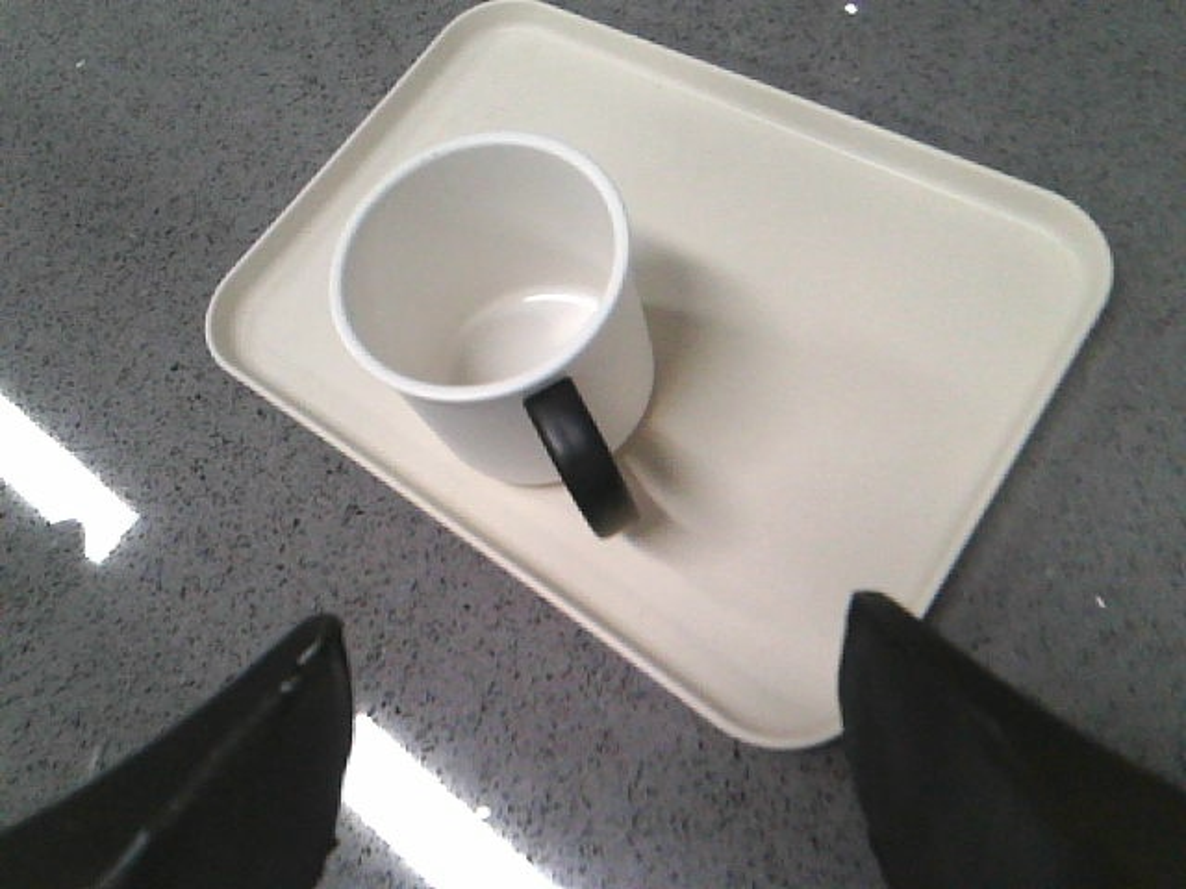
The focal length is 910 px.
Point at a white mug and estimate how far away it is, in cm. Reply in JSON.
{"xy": [484, 295], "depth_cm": 35.2}
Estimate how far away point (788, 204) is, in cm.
36.3
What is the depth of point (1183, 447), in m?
0.297
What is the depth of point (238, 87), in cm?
46.1
